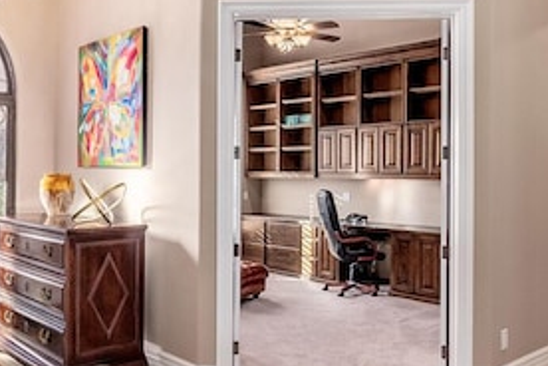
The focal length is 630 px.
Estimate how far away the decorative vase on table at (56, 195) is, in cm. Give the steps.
Edges: (56, 172), (56, 219)
True size ~ 33.6 cm
Size in pixels = 219 - 172 = 47 px
Distance = focal length * true size / size in pixels = 630 * 33.6 / 47 = 450.4 cm
